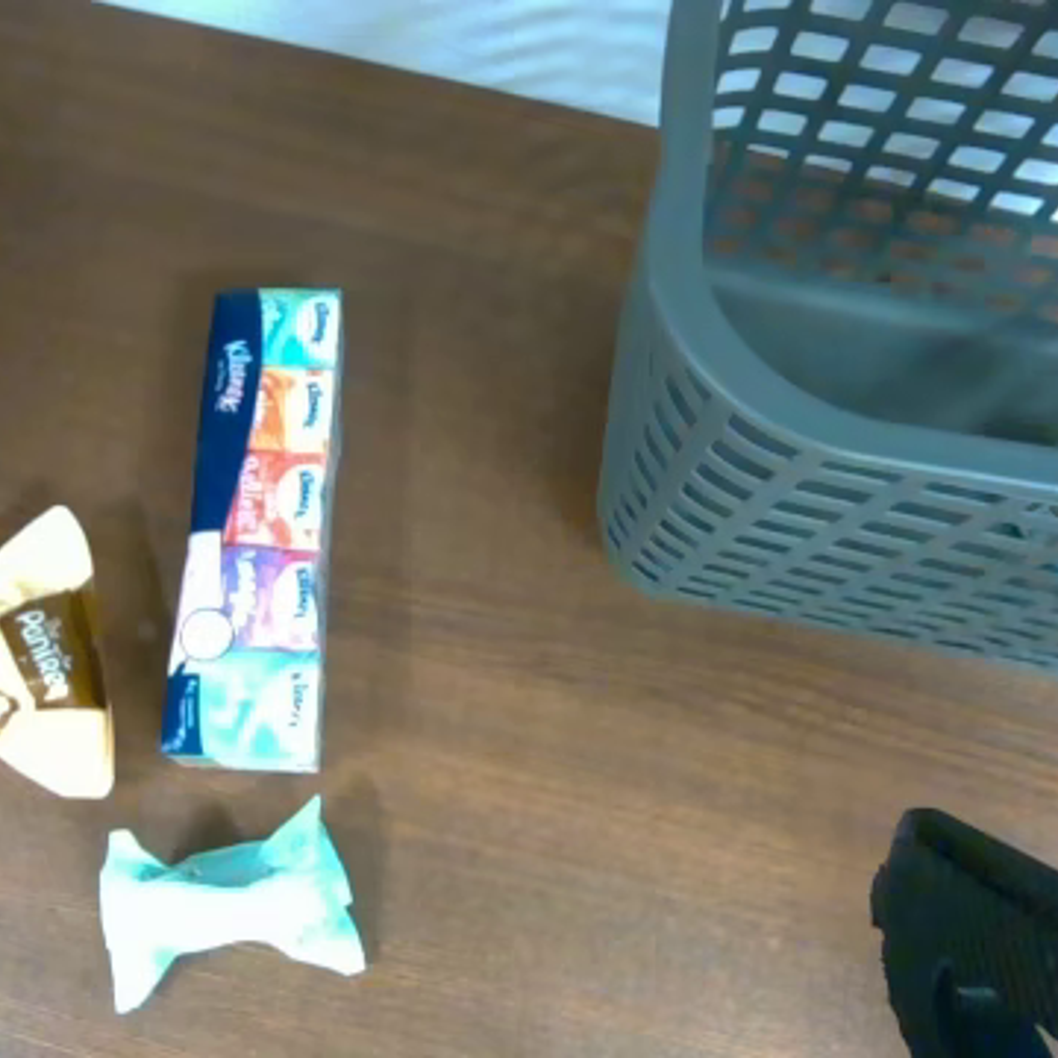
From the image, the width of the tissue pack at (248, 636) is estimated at 0.069 meters.
